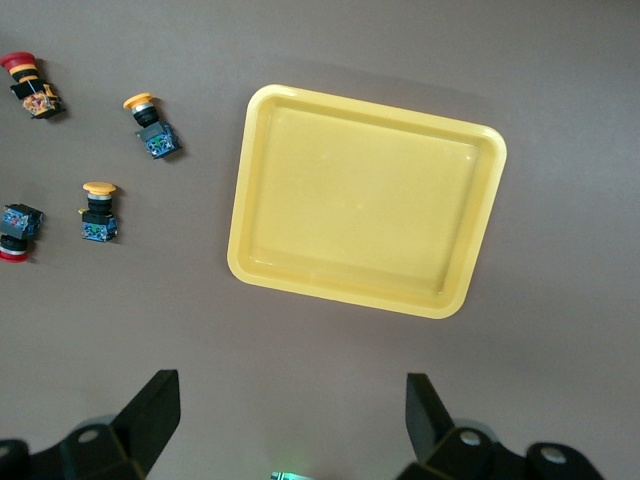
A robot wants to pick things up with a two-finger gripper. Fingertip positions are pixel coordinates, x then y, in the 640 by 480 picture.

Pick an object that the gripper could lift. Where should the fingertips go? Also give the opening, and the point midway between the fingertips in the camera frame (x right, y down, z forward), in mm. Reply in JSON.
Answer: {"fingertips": [[133, 137], [176, 113]], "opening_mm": 69, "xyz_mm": [-225, -155, 516]}

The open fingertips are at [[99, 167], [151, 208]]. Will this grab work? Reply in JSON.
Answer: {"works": false, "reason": "slips"}

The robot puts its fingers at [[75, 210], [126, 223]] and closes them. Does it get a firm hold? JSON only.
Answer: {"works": true}

